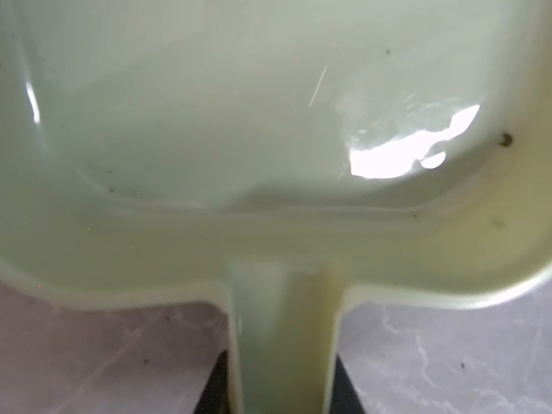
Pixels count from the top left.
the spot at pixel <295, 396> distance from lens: 74 millimetres
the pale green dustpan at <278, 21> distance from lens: 75 millimetres
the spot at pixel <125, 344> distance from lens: 108 millimetres
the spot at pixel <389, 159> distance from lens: 87 millimetres
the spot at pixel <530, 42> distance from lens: 78 millimetres
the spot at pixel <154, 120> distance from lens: 81 millimetres
